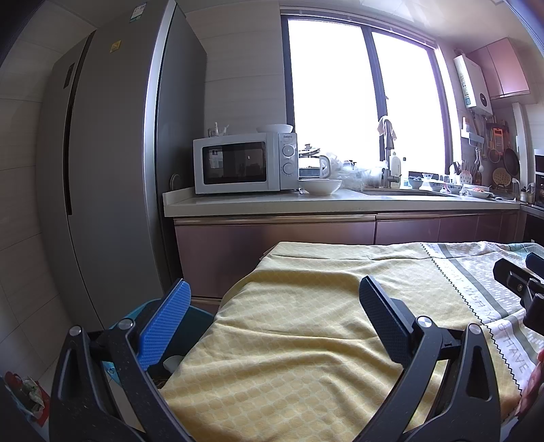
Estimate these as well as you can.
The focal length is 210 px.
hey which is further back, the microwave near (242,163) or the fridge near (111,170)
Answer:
microwave
